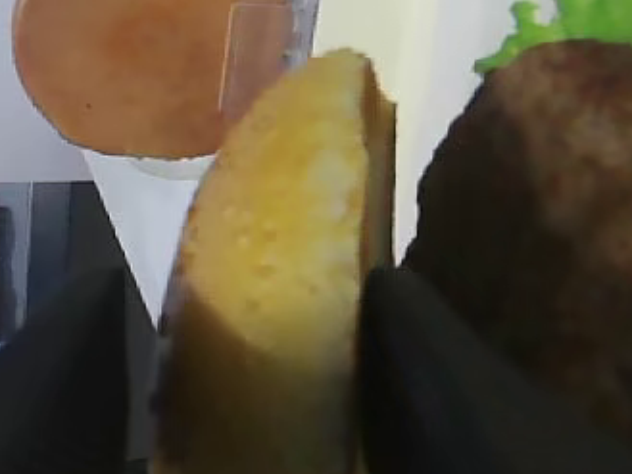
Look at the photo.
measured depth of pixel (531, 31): 18 cm
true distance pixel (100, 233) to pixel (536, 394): 77 cm
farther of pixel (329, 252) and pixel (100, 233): pixel (100, 233)
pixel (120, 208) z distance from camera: 64 cm
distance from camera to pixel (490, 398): 9 cm
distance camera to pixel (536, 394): 9 cm
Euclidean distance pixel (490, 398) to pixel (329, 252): 3 cm
